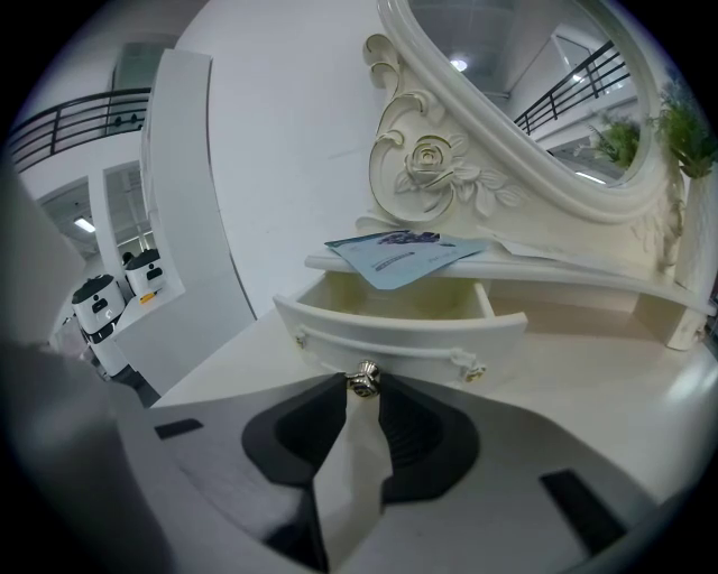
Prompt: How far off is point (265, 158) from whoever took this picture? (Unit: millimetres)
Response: 360mm

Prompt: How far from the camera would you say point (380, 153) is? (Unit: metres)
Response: 0.193m

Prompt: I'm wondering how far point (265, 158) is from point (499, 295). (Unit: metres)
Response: 0.622m

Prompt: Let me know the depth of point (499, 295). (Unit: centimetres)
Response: 21.2cm

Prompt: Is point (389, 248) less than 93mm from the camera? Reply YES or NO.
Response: NO

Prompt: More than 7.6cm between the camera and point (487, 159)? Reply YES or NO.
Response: YES

